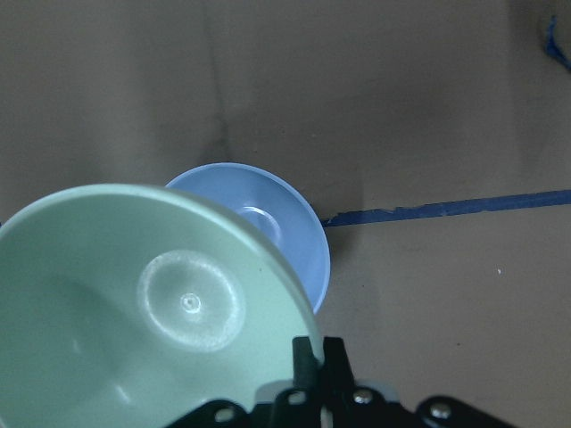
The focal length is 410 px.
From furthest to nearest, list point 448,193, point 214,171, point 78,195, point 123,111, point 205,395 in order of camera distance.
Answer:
point 123,111
point 448,193
point 214,171
point 205,395
point 78,195

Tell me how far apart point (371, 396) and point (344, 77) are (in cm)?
23.2

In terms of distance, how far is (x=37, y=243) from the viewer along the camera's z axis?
0.158m

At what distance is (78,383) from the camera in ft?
0.596

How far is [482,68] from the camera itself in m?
0.276

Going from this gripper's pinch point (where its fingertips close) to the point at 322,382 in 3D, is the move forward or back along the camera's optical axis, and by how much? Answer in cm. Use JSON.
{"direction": "back", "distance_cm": 3.2}

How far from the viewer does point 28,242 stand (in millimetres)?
154

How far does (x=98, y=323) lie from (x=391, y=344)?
0.742 ft

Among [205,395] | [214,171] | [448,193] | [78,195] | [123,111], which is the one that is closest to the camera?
[78,195]

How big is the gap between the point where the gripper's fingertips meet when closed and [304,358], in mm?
23

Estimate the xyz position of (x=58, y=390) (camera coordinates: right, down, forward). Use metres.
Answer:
(-0.099, 0.076, 0.175)

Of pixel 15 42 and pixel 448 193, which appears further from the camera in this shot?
pixel 15 42

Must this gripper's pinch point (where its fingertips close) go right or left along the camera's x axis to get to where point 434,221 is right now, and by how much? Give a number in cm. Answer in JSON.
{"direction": "right", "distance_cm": 9.5}

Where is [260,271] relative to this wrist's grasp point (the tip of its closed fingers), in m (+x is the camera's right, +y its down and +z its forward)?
(-0.024, -0.034, 0.015)

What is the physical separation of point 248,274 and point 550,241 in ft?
0.752

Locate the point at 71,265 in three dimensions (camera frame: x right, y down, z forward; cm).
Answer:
(-9.3, 2.3, 17.4)

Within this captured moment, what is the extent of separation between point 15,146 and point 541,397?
0.476 meters

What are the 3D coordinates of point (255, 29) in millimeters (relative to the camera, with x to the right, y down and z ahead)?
(-25, -130, 296)

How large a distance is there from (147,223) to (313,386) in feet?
0.317

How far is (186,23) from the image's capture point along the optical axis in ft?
0.998

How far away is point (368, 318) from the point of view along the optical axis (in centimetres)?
32.9

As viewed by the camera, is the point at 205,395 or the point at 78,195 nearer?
the point at 78,195

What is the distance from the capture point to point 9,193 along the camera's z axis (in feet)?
1.196

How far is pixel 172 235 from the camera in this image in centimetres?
18.2

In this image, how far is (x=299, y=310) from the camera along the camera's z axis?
0.480ft
